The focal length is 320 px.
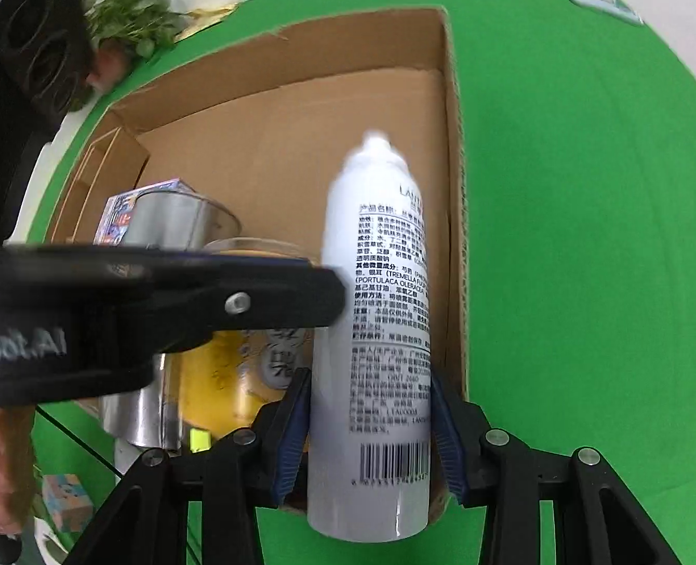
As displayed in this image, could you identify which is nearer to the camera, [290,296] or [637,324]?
[290,296]

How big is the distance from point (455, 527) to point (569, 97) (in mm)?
376

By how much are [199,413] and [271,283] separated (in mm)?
85

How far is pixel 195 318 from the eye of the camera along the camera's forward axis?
7.5 cm

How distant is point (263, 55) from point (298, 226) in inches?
7.21

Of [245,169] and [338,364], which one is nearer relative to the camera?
[338,364]

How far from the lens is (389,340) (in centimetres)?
10.8

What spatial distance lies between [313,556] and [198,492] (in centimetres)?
17.0

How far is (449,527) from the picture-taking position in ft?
0.491

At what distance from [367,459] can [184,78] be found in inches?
15.00

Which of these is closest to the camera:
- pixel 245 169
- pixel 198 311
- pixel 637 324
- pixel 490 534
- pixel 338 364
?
pixel 490 534

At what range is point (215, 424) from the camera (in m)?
0.123

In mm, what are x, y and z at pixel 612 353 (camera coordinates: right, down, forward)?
(172, 46, 153)

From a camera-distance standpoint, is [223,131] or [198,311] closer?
[198,311]

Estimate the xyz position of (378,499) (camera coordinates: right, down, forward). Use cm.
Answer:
(0.9, 7.3, 9.0)

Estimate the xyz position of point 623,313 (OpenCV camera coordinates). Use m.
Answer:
(0.186, 0.020, 0.158)

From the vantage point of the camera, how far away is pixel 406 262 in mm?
122

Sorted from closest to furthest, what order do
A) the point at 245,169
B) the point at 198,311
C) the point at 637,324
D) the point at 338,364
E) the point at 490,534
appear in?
the point at 490,534 → the point at 198,311 → the point at 338,364 → the point at 637,324 → the point at 245,169

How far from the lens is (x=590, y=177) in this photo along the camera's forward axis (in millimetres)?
193

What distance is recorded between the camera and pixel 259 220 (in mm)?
244

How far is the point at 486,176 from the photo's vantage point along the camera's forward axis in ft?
0.704

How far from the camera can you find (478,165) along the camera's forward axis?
21.9 cm

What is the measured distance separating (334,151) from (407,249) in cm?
15.5
